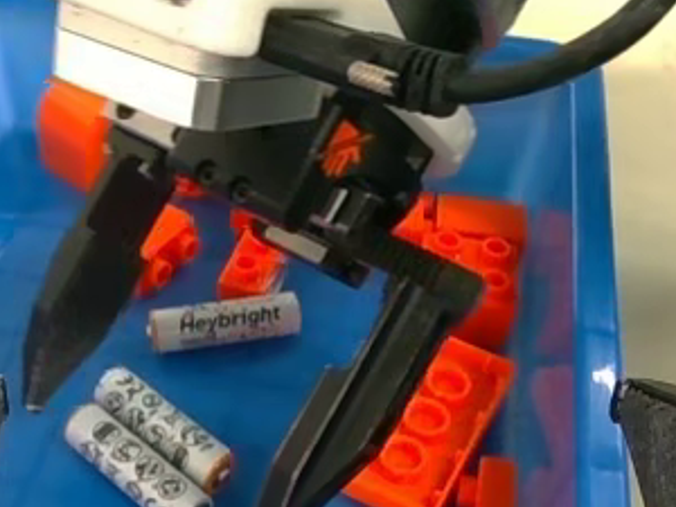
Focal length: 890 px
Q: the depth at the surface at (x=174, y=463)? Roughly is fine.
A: 23 centimeters
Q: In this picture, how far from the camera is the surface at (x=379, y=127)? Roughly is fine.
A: 19 centimeters
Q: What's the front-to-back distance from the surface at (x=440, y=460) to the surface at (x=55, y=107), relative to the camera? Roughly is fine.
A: 8 centimeters
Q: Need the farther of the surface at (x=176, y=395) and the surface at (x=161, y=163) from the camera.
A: The surface at (x=176, y=395)
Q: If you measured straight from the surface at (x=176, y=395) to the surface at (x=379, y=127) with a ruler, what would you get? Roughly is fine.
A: 11 centimeters
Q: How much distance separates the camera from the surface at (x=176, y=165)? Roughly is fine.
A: 20 centimeters
